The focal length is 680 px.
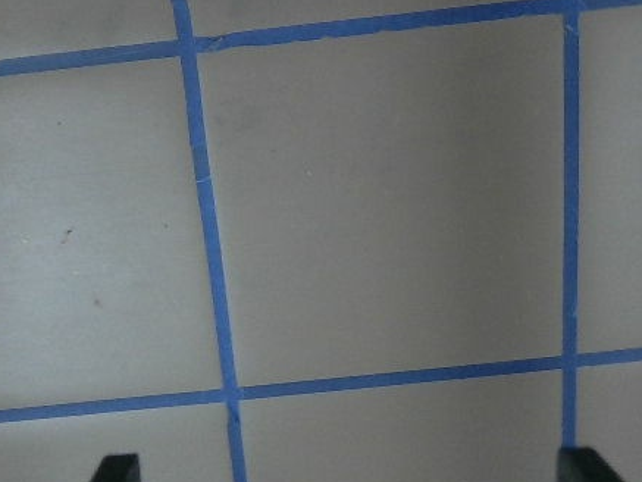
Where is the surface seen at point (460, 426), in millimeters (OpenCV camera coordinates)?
(100, 134, 501)

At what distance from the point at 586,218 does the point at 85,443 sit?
1.261 feet

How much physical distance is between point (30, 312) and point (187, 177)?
0.146m

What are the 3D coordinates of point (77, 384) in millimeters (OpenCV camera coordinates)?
(-173, 101, 481)

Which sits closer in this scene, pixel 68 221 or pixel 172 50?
pixel 172 50

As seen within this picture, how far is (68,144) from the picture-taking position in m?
0.434

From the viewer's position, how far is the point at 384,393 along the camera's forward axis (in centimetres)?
49.2

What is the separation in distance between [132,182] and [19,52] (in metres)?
0.106

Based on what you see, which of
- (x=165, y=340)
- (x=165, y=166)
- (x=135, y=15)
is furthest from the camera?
(x=165, y=340)

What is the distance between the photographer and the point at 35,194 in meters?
0.442

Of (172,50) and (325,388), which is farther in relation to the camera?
(325,388)

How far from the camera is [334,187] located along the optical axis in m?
0.449

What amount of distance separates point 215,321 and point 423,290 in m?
0.145

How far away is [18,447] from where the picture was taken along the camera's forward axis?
49.3 centimetres

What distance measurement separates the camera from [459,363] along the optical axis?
0.487 metres

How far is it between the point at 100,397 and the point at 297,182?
0.687 feet

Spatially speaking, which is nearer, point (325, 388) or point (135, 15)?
point (135, 15)

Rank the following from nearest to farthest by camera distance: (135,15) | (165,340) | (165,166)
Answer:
(135,15) < (165,166) < (165,340)

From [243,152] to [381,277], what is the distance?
0.413 ft

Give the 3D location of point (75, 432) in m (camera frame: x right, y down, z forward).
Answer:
(-0.177, 0.139, 0.491)

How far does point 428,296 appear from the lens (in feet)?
1.550

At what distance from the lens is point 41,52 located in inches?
16.41

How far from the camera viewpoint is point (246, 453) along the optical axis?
0.501 meters
